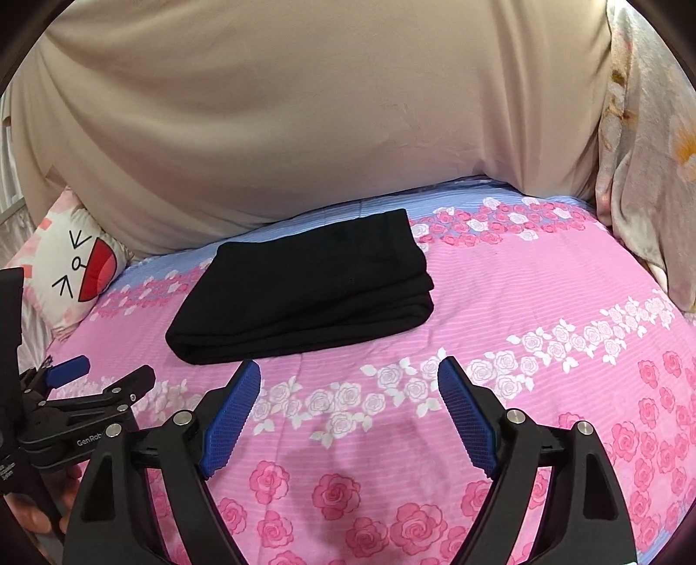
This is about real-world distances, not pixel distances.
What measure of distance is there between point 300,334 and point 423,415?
140mm

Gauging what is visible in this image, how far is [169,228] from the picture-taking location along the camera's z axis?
0.519 metres

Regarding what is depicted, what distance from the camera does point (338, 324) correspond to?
26.3cm

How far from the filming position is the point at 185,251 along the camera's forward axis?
0.555 metres

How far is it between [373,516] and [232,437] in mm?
130

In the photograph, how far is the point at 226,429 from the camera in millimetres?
74

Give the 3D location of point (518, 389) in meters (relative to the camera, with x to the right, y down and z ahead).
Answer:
(0.138, 0.083, 0.180)

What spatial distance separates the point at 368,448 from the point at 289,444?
64 mm

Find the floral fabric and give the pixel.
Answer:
(653, 174)

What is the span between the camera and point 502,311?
25.1 centimetres

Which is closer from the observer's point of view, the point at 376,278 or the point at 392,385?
the point at 392,385

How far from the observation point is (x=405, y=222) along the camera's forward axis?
1.056 feet

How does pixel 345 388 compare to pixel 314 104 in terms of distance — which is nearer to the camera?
pixel 345 388

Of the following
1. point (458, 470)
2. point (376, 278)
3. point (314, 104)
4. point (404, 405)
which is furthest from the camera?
point (314, 104)

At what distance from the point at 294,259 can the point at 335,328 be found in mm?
116

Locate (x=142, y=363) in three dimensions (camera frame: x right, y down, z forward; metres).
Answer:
(-0.276, 0.097, 0.262)

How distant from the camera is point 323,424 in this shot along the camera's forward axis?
0.199 m

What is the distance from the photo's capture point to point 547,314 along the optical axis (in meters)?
0.232
